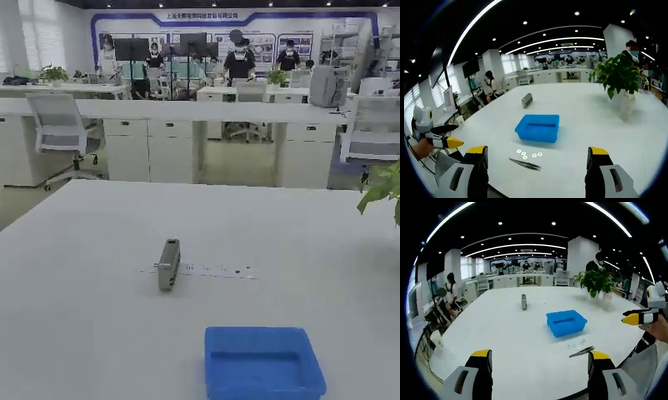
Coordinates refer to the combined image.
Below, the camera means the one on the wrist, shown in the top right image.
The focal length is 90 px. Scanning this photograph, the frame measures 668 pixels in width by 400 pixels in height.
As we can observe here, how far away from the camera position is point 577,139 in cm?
28.4

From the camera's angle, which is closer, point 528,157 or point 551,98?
point 528,157

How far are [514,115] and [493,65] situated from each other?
12.817 ft

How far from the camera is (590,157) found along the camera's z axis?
0.07 m

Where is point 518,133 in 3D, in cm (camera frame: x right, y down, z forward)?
(-7.4, 11.2, 33.0)

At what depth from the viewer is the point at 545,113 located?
48.6 centimetres

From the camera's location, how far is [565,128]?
1.156ft

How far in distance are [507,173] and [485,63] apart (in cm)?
456.7

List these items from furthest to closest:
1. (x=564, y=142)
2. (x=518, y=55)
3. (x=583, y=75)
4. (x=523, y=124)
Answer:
1. (x=518, y=55)
2. (x=583, y=75)
3. (x=523, y=124)
4. (x=564, y=142)

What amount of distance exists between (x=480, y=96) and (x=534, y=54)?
475.9 cm

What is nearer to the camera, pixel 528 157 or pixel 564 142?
pixel 528 157

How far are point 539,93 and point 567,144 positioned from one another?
56.0cm

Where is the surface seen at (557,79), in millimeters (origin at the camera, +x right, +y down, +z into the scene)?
(640, -837, 2643)

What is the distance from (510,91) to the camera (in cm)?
104.5

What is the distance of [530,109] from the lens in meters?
0.55

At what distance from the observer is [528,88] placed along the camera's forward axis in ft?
3.38

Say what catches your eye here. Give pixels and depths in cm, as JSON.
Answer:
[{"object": "blue container", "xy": [538, 127], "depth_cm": 38.8}, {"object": "metal tweezers", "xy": [526, 164], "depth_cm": 23.3}]

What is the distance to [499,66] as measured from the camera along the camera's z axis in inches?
146.96
